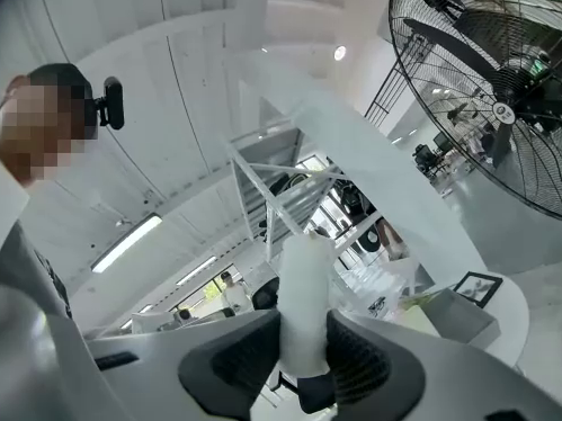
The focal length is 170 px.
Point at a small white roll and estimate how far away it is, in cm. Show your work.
Pixel: (309, 256)
Endpoints: (278, 304), (327, 306)
Apparent size = √((327 − 278)² + (306 − 304)²) = 49 px
Actual size ≈ 3.1 cm
Distance from the camera = focal length × actual size ÷ apparent size = 170 × 3.1 ÷ 49 = 10.8 cm
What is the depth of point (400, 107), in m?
4.17
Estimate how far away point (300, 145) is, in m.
1.35
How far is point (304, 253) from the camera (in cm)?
11.0
